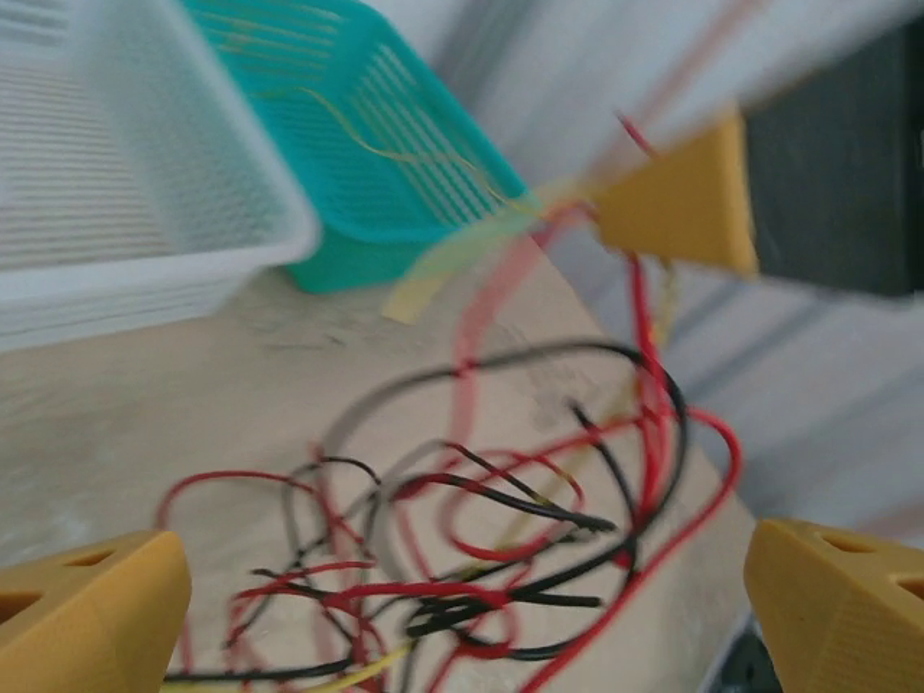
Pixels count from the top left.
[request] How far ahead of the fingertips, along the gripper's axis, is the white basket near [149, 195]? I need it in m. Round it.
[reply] 0.36 m.
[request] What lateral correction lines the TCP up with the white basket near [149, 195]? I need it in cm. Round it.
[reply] Left: 24 cm.
